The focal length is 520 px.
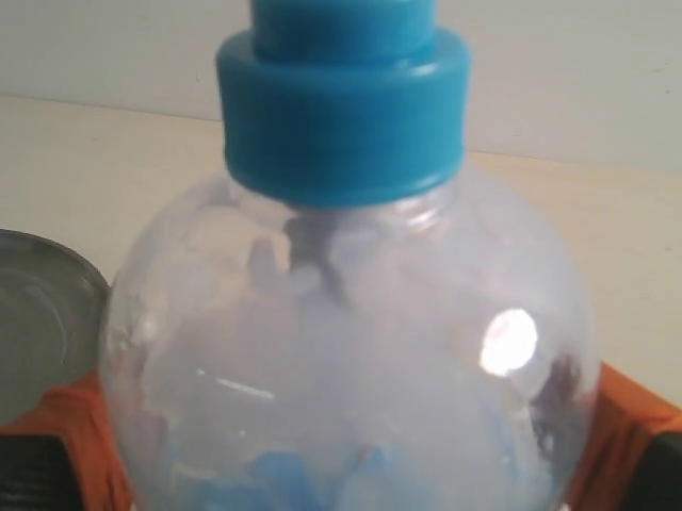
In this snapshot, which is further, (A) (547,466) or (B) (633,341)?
(B) (633,341)

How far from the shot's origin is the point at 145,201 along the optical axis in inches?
17.07

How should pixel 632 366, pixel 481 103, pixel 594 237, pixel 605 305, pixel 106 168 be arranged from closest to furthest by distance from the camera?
pixel 632 366
pixel 605 305
pixel 594 237
pixel 106 168
pixel 481 103

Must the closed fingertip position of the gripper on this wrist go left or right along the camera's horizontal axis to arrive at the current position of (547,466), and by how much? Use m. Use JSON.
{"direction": "right", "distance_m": 0.026}

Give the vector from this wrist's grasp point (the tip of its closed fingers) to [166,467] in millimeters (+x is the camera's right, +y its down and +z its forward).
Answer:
(-25, -2, -48)

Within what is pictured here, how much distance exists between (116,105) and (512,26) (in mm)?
418

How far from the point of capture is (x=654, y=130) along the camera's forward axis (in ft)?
1.661

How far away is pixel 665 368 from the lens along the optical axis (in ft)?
1.035

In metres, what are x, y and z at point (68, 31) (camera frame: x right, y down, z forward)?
(-0.276, -0.209, 0.542)

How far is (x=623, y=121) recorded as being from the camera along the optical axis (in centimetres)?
50.7

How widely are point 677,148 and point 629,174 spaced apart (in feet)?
0.154

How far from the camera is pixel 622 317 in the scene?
1.152ft

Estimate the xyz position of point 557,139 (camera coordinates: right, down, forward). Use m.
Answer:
(0.219, -0.095, 0.529)

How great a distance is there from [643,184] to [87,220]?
19.57 inches

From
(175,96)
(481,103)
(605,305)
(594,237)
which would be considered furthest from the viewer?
(175,96)

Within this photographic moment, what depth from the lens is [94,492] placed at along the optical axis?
6.6 cm

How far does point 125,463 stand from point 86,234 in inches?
14.04

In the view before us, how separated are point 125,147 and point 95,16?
0.140m

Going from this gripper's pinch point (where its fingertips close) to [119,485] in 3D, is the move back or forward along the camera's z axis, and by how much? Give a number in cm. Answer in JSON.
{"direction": "back", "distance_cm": 5.2}

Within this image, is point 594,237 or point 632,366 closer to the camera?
point 632,366

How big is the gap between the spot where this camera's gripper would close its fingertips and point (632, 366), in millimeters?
266

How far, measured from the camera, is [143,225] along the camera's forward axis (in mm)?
407

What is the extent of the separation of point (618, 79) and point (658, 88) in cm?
3.6

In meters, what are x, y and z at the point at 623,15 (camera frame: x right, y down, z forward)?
(0.244, -0.189, 0.454)

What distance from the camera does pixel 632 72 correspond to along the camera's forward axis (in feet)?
1.574

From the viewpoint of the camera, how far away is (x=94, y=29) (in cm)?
53.7

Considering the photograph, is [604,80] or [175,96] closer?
[604,80]
